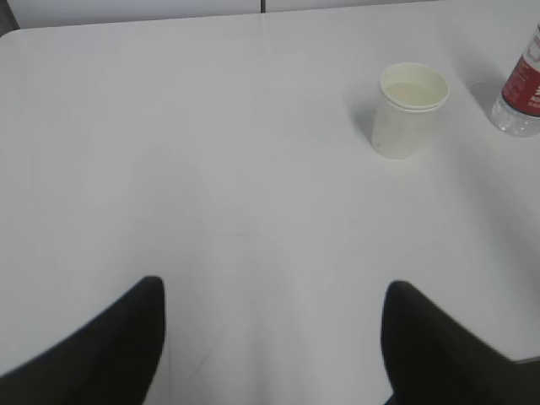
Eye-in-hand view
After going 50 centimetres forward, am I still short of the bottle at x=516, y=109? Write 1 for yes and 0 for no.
0

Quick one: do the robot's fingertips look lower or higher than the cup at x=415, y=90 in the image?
Lower.

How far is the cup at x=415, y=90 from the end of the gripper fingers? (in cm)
About 34.3 centimetres.

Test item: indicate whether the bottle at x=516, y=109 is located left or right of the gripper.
Right.

